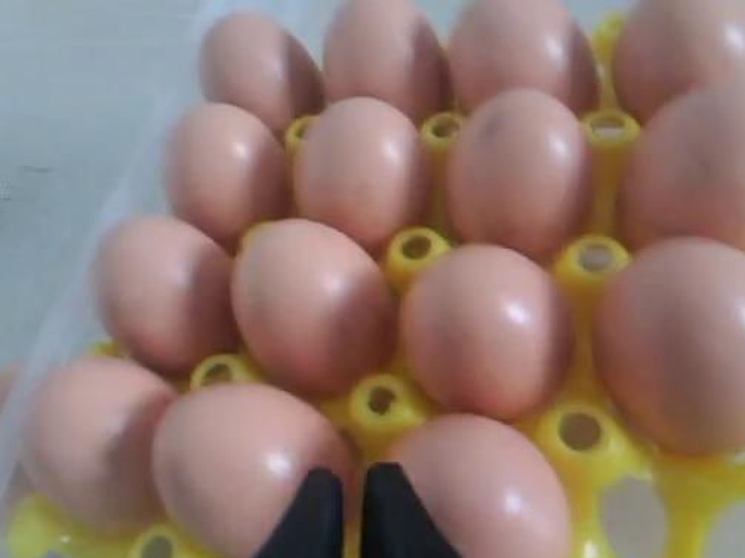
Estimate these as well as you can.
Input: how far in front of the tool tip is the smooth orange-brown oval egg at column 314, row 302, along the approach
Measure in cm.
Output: ~3.9 cm
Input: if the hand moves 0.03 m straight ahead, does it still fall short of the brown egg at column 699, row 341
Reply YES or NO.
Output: NO
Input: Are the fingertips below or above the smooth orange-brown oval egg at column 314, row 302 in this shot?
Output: below
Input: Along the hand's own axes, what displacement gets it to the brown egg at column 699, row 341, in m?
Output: right: 0.059 m, up: 0.026 m and forward: 0.013 m
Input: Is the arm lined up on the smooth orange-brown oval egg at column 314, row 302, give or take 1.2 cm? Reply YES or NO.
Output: NO
